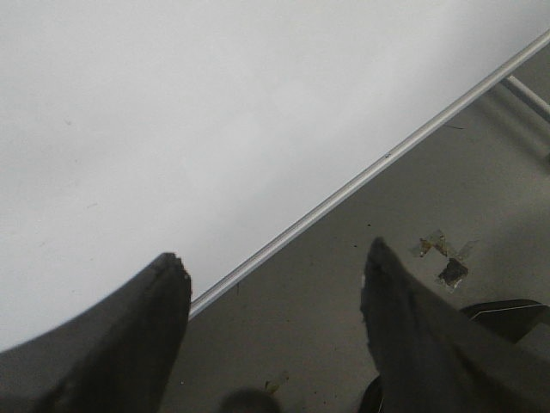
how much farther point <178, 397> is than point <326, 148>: 630 millimetres.
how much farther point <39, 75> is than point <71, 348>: 205 millimetres.
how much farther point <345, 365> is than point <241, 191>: 637 millimetres.
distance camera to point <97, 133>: 310 millimetres.
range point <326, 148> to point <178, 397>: 890 millimetres.
